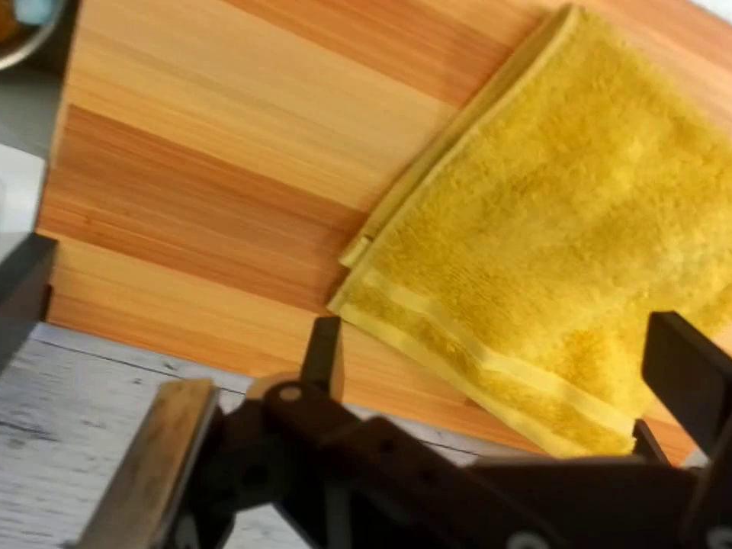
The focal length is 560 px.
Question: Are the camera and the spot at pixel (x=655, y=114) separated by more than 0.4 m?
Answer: no

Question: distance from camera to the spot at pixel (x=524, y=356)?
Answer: around 0.290 m

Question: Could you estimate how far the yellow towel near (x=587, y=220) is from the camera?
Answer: around 0.250 m

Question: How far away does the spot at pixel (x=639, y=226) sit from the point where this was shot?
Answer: around 0.249 m

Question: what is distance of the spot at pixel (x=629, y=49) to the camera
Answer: around 0.220 m

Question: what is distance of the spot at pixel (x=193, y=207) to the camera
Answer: around 0.251 m

